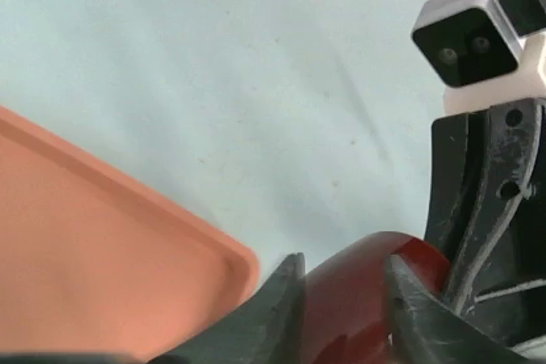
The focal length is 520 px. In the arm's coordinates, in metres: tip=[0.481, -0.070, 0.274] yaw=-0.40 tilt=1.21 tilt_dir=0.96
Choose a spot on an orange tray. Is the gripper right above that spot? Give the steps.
Orange tray: at (53, 252)
Where the gripper would land: (174, 312)
Error right in the image: about -0.079 m
Error up in the image: about 0.035 m
Image right, in the arm's axes = (cos(yaw), sin(yaw)) = (cos(-0.40), sin(-0.40)) = (0.921, -0.389)
Image up, in the arm's axes = (-sin(yaw), cos(yaw)) = (0.389, 0.921)
Move = error right * image right + error up * image up = -0.079 * (0.921, -0.389) + 0.035 * (0.389, 0.921) = (-0.059, 0.063) m
Target = tip + move = (0.481, -0.070) + (-0.059, 0.063) = (0.422, -0.007) m
Distance to move = sqrt((-0.059)^2 + 0.063^2) = 0.086 m
Lined up (within 0.02 m)? 0.086 >= 0.02, so no
